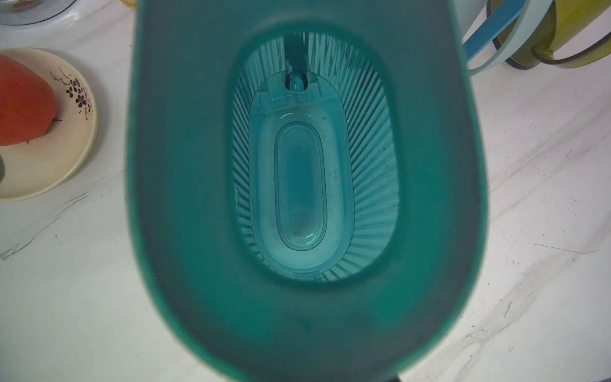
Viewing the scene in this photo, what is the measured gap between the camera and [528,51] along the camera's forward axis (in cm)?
28.6

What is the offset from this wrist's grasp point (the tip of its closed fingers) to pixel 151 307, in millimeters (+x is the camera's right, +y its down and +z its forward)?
(-171, 64, 129)

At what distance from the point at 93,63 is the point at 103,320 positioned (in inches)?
10.34

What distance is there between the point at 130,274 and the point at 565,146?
0.58 meters

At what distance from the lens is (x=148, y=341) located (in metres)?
0.22

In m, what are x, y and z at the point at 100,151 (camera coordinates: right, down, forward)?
(-0.233, -0.041, 0.233)

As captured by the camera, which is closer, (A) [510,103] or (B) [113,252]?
(B) [113,252]

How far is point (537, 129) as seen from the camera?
0.30 m

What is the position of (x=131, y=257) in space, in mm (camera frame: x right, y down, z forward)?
(-193, 65, 226)

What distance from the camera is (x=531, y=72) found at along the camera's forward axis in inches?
12.23

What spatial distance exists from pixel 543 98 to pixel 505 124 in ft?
0.25

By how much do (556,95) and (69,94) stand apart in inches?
24.61

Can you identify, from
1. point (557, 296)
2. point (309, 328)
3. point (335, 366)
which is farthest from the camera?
point (557, 296)

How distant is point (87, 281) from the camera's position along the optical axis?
0.22 meters

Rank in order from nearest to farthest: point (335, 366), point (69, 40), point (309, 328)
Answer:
point (335, 366) < point (309, 328) < point (69, 40)

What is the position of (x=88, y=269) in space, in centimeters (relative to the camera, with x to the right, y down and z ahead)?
(-23.3, 7.6, 22.1)

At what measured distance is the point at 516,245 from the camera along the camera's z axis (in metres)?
0.28

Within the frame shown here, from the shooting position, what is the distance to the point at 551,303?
277 mm

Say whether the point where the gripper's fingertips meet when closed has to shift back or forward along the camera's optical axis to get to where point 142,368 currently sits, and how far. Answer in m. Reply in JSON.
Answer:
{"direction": "forward", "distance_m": 0.122}

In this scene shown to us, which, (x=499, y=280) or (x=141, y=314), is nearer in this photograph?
(x=141, y=314)

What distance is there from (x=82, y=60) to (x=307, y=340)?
14.17 inches

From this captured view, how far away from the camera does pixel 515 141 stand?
0.970ft

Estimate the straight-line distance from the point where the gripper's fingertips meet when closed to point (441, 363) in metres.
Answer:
0.26

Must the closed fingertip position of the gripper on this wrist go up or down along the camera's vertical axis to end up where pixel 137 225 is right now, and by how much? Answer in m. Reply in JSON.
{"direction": "up", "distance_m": 0.043}

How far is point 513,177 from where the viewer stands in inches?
11.39

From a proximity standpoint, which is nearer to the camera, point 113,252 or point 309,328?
point 309,328

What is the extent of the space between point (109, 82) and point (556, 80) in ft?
1.95
